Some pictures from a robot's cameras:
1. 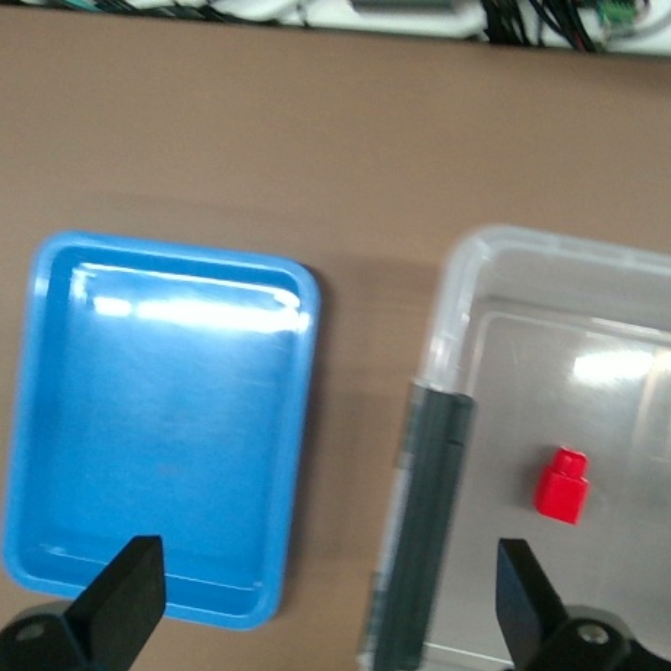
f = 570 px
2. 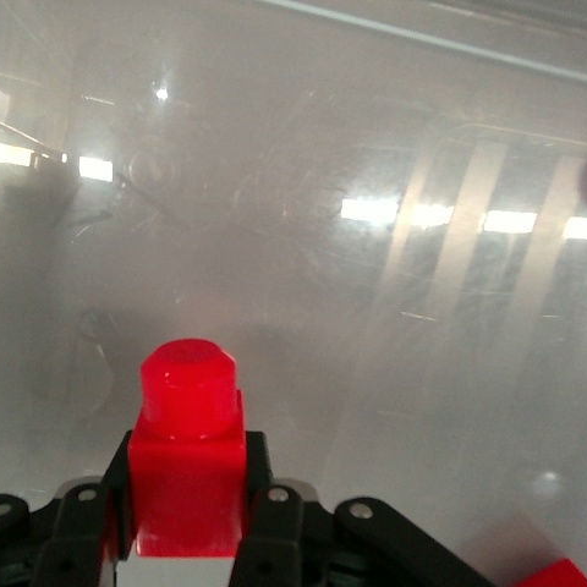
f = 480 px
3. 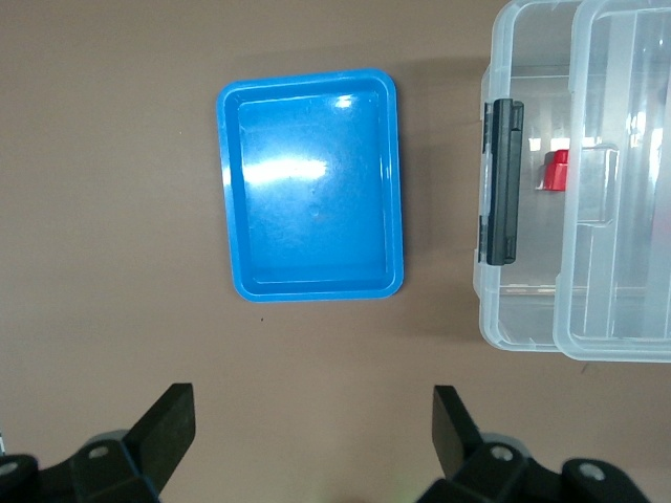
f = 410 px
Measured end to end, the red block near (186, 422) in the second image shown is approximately 6 centimetres.
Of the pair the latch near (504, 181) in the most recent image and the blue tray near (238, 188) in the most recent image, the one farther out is the blue tray.
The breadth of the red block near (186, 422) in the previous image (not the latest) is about 3 centimetres.
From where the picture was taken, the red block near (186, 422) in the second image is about 12 centimetres away.
